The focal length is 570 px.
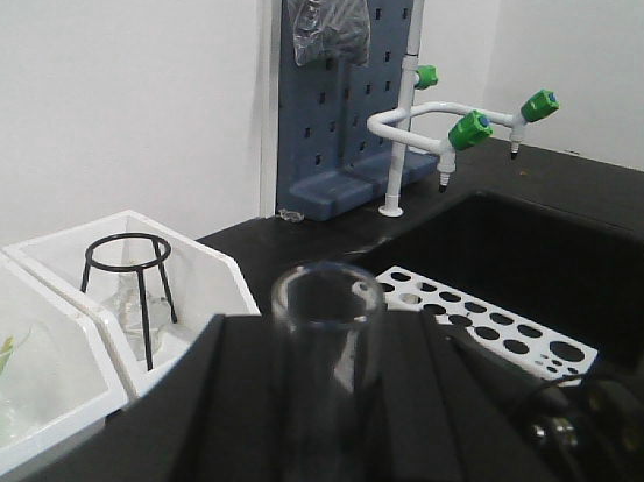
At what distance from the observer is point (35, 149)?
655 millimetres

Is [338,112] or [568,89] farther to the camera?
[568,89]

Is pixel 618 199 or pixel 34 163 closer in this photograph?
pixel 34 163

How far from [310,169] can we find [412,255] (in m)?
0.24

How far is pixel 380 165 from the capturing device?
1121 mm

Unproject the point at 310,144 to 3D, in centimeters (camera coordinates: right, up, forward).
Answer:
(-1.9, 16.7, 99.4)

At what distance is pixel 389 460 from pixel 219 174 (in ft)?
2.75

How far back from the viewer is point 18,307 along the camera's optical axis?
0.56 meters

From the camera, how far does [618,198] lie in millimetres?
1187

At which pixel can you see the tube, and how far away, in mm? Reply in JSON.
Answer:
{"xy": [325, 360], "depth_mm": 97}

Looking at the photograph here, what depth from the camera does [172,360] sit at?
0.53m

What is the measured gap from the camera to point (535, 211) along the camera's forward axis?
1.09 metres

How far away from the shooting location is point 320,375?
9.7 cm

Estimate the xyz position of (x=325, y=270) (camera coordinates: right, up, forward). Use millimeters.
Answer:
(1, -6, 111)

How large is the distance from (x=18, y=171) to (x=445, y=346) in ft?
2.16

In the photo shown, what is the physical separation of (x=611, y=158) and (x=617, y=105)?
133 millimetres

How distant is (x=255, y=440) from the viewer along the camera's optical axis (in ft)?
0.27
